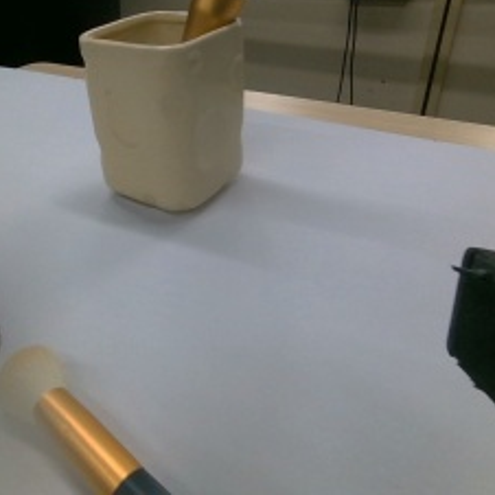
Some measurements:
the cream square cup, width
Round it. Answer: 9 centimeters.
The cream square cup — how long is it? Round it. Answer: 14 centimeters.
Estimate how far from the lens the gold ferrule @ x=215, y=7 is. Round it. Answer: 28 centimeters.
